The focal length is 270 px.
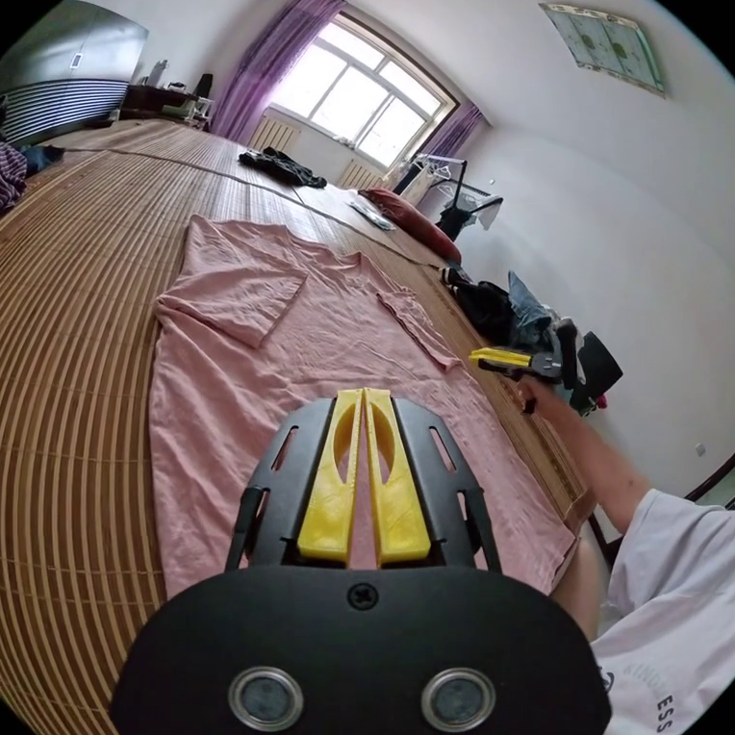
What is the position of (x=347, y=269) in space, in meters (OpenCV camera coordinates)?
(-0.095, -0.483, 1.297)

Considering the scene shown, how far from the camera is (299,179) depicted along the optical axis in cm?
204.1

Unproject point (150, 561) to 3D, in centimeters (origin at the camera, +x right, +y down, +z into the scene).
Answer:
(-30.6, 26.3, 23.9)

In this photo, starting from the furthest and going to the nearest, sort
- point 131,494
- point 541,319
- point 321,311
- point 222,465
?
point 541,319, point 321,311, point 222,465, point 131,494

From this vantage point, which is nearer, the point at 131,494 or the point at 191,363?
the point at 131,494

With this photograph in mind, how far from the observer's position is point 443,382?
1.108 m

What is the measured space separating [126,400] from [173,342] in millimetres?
158

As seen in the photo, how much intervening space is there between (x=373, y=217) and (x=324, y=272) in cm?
171.1

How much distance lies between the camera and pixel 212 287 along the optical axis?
65.3 centimetres

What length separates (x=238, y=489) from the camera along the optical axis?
393 millimetres

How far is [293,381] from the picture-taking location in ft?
2.118

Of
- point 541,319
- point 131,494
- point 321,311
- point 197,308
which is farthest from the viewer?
point 541,319

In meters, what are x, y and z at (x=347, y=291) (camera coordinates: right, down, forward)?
(-0.083, -0.328, 1.137)

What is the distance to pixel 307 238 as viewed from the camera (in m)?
1.274

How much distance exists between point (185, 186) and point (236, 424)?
1304mm

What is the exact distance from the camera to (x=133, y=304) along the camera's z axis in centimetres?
49.3

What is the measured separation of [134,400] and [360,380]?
57.5 centimetres

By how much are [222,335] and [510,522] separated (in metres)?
1.063

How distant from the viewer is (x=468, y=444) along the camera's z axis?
0.920 m

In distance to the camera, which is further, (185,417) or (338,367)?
(338,367)

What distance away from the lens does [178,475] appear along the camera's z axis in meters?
0.341

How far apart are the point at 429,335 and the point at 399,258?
99.6cm

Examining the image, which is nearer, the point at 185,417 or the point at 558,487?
the point at 185,417
